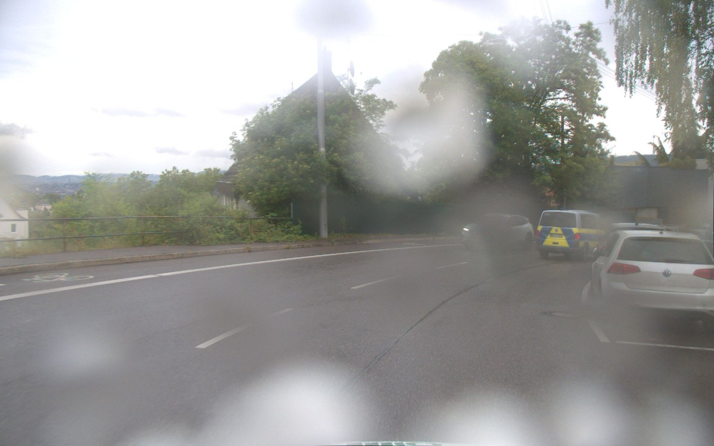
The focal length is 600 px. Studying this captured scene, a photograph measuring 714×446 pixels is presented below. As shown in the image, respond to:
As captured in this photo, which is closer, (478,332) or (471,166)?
(478,332)

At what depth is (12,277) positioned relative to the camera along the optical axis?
1113 cm

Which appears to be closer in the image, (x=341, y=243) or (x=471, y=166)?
(x=341, y=243)

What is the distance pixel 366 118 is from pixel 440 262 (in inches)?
522

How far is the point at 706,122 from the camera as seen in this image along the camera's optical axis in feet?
57.6

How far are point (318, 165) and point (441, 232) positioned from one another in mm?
13003

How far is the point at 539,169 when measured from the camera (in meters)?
40.1

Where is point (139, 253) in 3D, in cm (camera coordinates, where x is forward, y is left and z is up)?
(1598, 594, -87)

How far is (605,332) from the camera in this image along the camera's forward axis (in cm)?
866

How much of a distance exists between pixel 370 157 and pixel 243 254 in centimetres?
1109

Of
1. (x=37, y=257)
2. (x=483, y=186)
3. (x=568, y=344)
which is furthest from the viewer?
(x=483, y=186)

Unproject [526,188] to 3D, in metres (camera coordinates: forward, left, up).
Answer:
(41.23, -11.24, 2.04)

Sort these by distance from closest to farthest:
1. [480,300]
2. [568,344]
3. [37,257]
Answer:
[568,344] → [480,300] → [37,257]

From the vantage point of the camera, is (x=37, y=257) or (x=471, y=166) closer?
(x=37, y=257)

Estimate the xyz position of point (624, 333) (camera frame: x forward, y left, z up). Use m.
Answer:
(8.63, -3.76, -1.57)

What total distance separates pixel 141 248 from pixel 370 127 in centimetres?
1424

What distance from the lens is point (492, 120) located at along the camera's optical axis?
37709mm

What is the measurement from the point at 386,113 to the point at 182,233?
44.0 ft

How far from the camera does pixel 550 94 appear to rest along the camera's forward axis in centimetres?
4379

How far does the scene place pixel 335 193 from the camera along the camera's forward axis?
88.7 ft

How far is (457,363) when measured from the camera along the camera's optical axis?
6453 millimetres

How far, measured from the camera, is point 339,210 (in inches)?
1099

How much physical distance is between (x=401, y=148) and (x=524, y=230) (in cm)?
707
